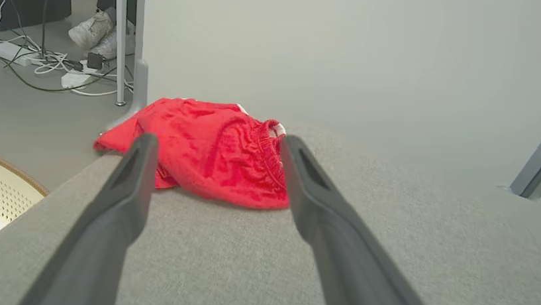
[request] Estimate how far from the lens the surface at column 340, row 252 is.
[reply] approx. 71 millimeters
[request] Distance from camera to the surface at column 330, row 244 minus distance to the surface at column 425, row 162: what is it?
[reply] approx. -720 millimeters
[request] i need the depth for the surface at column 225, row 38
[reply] approx. 827 millimeters
